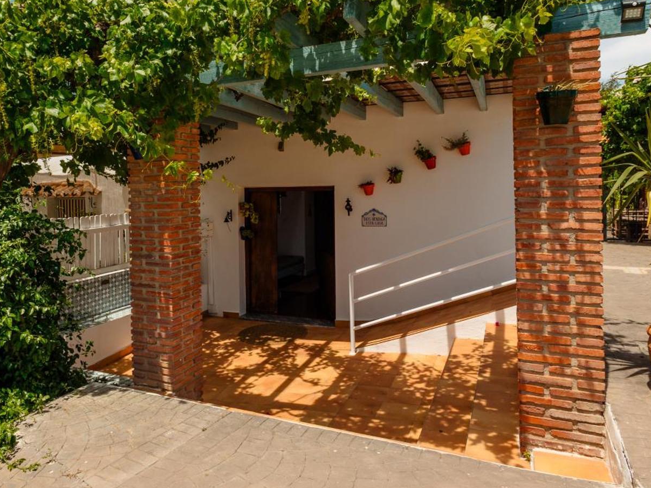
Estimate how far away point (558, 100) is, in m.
2.803
